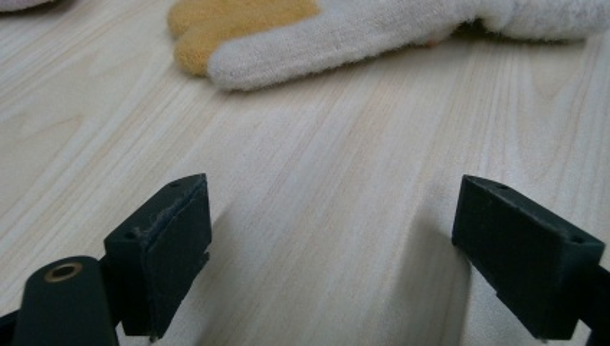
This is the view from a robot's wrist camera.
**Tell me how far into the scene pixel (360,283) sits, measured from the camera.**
9.7 centimeters

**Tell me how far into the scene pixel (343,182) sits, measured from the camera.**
11.3 centimeters

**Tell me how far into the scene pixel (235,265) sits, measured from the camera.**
9.9 centimeters

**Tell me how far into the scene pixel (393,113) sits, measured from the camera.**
12.8 centimeters

